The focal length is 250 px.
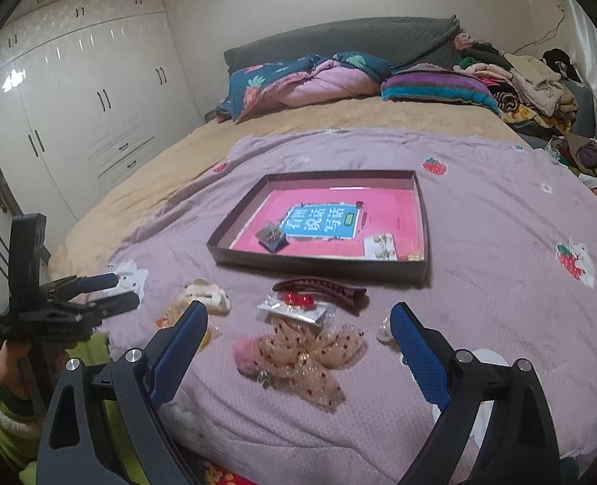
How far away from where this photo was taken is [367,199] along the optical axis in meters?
0.412

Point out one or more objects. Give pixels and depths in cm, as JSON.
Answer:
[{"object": "tray", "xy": [316, 266], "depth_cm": 29.3}, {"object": "dotted bow", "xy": [308, 358], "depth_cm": 20.2}, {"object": "brown clip", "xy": [325, 291], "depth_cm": 27.0}]

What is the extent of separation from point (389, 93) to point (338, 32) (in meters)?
1.103

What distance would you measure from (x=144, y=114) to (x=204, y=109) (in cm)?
83.2

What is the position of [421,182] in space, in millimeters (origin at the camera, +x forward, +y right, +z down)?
(414, 233, -113)

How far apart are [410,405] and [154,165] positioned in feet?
4.715

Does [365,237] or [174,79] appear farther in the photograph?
[174,79]

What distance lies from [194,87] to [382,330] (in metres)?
3.184

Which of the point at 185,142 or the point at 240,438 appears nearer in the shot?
the point at 240,438

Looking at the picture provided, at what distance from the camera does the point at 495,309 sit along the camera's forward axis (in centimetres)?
19.9

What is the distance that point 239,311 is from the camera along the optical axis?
0.293 m

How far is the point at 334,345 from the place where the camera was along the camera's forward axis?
219 millimetres

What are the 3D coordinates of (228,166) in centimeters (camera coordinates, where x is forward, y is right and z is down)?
(64.7, -19.8, -21.3)

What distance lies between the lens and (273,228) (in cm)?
36.9

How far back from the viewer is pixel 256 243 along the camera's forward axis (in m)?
0.387

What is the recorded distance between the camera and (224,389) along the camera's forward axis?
0.708 feet

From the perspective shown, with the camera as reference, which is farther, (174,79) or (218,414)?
(174,79)

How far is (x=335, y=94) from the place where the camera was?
116.7cm
